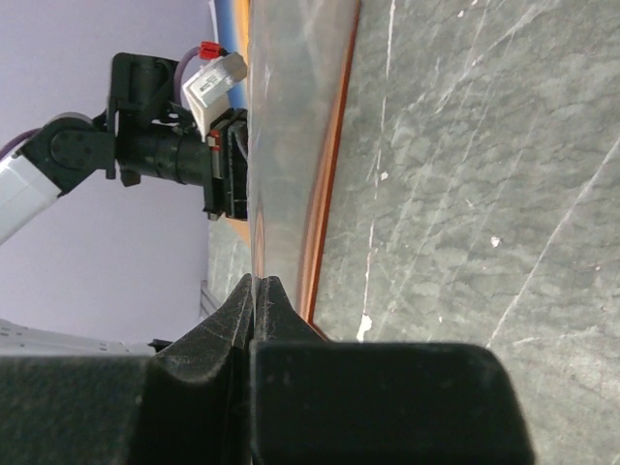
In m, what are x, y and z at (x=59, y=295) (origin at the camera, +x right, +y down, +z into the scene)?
(-0.451, 0.114, 0.721)

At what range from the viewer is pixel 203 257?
2.747ft

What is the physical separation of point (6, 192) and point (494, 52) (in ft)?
1.362

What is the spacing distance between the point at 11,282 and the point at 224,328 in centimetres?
77.1

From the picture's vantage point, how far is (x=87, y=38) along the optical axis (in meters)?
0.667

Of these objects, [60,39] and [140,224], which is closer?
[60,39]

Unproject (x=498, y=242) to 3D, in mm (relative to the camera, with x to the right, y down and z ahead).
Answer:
(109, 6, 252)

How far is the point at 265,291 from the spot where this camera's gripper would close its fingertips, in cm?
2.9

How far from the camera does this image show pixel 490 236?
256 mm

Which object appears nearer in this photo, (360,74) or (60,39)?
(360,74)

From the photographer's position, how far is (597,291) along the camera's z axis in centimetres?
20.7

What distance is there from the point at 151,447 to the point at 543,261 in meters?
0.237

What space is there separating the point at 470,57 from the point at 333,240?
0.199m

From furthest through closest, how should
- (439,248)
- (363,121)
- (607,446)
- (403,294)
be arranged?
(363,121) → (403,294) → (439,248) → (607,446)

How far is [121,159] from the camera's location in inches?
16.36

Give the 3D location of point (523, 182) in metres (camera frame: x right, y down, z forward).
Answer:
(0.116, -0.027, 0.238)

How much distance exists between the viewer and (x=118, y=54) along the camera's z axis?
38.5 centimetres

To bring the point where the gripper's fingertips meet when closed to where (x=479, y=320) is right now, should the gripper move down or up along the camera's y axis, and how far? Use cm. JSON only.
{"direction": "down", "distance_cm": 3.6}

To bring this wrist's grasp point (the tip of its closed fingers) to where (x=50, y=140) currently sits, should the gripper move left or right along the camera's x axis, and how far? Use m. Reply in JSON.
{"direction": "left", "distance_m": 0.226}

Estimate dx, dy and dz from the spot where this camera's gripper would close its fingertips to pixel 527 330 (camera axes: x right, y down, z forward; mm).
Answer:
(135, 36, 89)

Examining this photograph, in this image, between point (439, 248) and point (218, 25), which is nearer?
point (439, 248)

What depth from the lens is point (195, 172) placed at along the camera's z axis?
0.408m

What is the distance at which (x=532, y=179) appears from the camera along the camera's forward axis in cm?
23.3

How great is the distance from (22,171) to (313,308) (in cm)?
31.3

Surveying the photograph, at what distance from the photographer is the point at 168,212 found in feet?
2.570

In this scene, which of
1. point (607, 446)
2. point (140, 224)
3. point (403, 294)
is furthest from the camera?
point (140, 224)

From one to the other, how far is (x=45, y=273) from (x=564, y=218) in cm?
76.9
